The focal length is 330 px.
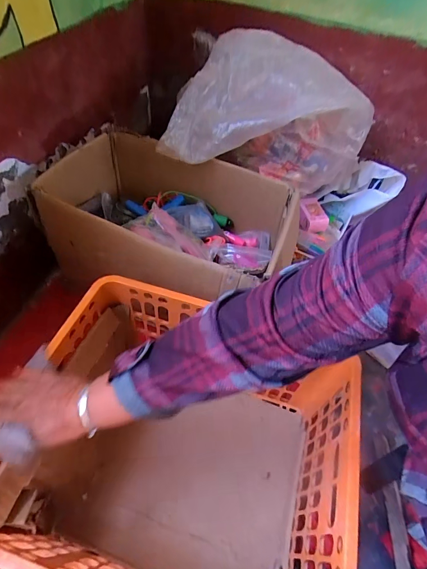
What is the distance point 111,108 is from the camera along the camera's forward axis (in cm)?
118.8

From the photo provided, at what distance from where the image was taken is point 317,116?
781 millimetres

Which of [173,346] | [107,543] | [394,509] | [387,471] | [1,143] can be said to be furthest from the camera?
[1,143]

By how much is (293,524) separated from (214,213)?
72.5 cm

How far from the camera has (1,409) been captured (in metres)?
0.42

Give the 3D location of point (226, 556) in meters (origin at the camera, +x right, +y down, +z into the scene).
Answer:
(0.023, 0.479, 0.569)

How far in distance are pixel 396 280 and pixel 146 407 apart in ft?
0.98

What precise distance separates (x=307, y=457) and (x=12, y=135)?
895 millimetres

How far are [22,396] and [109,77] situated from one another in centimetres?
104.6

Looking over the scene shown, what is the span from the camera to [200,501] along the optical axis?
62.2 centimetres

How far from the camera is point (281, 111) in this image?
2.394ft

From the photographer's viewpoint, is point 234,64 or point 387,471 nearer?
point 387,471

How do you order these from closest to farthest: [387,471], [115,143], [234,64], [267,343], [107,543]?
[267,343]
[387,471]
[107,543]
[234,64]
[115,143]

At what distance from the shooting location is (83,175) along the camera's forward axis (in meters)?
0.90

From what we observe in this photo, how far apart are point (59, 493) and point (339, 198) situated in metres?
1.06

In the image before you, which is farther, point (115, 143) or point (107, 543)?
point (115, 143)

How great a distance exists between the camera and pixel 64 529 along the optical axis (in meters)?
0.55

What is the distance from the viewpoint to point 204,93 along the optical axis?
2.637 ft

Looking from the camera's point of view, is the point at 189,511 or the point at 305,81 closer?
the point at 189,511

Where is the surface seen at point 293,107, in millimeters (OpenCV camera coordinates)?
(179, -398, 737)

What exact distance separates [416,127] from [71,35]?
1.06 metres

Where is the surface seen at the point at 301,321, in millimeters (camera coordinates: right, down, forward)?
(76, 31, 278)

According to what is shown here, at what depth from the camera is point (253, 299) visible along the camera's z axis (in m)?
0.32
